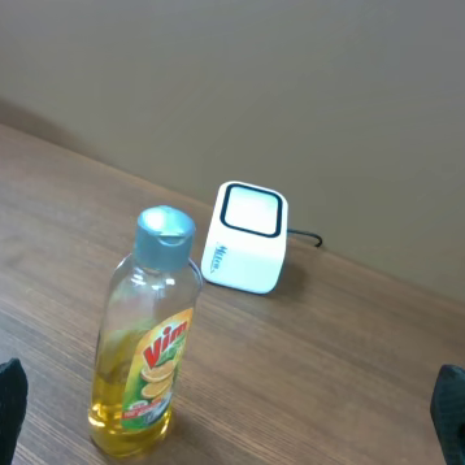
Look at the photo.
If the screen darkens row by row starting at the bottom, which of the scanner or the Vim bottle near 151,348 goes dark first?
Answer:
the Vim bottle
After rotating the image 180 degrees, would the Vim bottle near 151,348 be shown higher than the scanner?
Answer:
yes
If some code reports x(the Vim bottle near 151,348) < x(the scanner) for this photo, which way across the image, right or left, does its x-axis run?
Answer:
right
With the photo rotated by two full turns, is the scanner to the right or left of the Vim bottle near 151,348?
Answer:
right
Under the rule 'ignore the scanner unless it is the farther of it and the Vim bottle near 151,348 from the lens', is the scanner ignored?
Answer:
no
